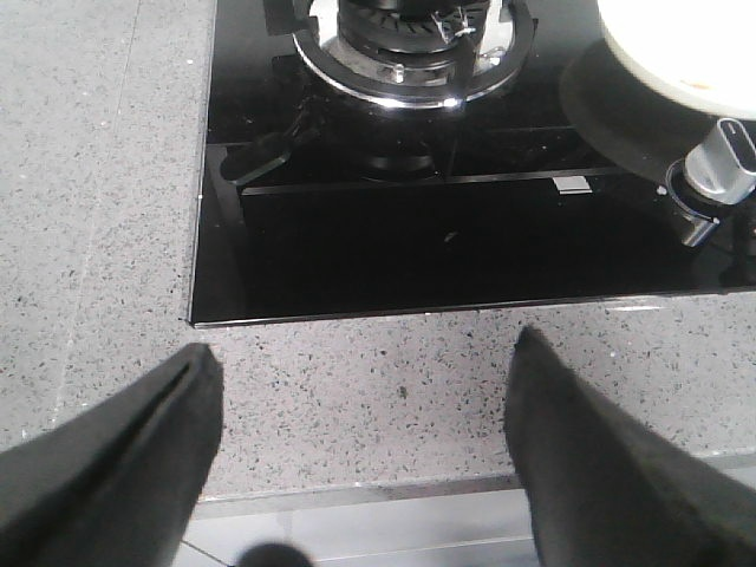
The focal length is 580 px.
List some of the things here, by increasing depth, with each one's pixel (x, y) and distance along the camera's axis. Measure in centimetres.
1. black gas stove: [363, 157], 37.3 cm
2. white plate: [699, 54], 43.0 cm

